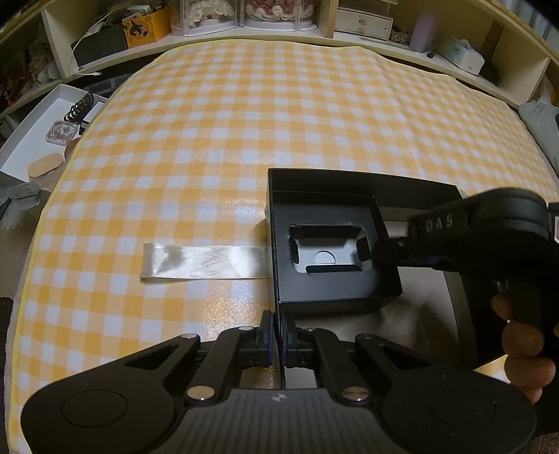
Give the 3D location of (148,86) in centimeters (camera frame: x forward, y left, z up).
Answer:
(38.0, 23.3, 25.9)

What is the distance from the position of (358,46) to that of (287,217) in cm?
51.5

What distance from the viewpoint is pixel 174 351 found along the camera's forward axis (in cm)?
8.3

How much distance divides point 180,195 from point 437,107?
50.2 cm

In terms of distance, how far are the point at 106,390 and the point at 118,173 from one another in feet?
0.974

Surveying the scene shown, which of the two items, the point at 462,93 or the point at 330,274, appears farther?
the point at 462,93

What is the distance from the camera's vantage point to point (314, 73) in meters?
0.420

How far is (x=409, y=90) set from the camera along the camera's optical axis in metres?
0.438

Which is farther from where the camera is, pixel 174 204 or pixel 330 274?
pixel 174 204

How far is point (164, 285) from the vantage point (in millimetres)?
219

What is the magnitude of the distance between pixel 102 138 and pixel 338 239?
354mm

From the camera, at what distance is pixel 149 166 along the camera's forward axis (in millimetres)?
285

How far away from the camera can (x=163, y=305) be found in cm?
20.9

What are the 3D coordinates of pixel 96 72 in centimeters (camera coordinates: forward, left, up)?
(48.6, 49.1, 43.9)

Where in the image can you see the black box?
[275,245]

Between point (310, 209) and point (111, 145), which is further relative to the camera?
point (111, 145)

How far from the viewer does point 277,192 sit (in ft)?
0.757

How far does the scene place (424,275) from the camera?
9.00 inches
